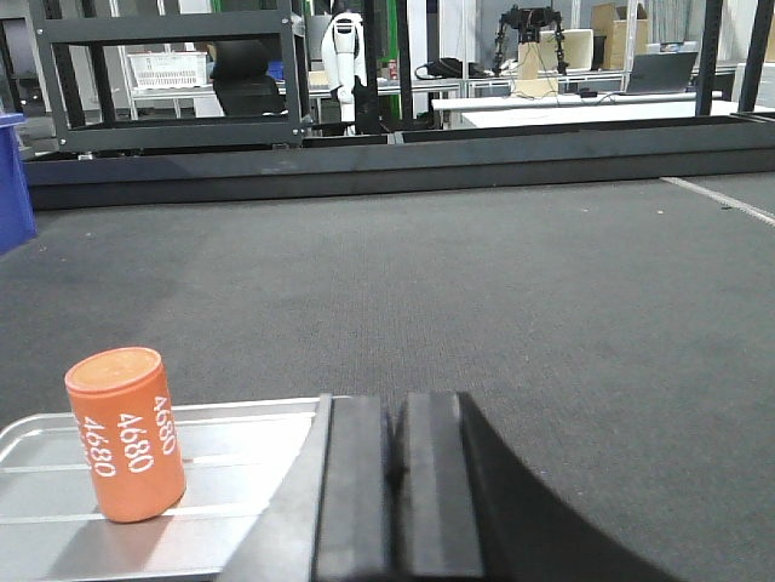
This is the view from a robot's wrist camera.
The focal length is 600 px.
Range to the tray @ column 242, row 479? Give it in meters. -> 0.34 m
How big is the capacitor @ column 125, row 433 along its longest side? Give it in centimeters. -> 9 cm
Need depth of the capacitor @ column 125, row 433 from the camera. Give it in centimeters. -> 30 cm
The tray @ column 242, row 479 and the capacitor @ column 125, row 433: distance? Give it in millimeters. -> 76 mm
